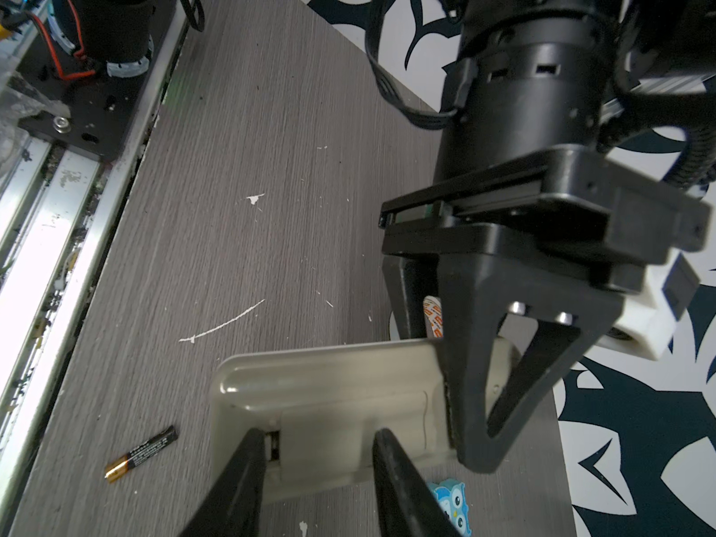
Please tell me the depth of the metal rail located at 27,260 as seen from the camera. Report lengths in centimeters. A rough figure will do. 17 cm
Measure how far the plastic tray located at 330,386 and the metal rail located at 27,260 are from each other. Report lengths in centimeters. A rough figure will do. 22 cm
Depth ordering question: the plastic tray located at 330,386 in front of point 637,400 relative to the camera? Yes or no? yes
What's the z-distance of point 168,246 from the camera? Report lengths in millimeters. 233 mm
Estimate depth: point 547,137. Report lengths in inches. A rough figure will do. 4 in
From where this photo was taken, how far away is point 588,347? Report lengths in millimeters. 122 mm
